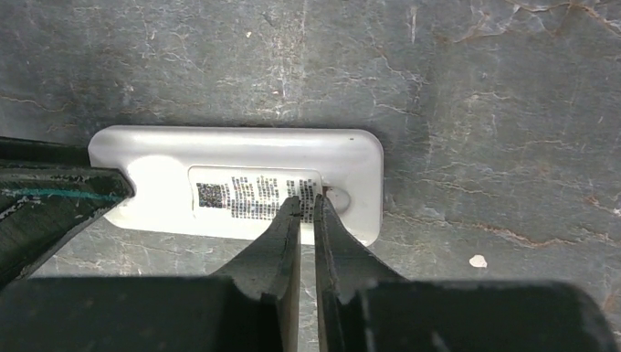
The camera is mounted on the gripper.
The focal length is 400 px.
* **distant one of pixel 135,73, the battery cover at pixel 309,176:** pixel 135,73
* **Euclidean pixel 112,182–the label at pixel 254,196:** 0.06 meters
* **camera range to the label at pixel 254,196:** 0.16 meters
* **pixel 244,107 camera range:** 0.17 meters
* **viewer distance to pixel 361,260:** 0.09 meters
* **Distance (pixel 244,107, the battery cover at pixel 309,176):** 0.04 meters
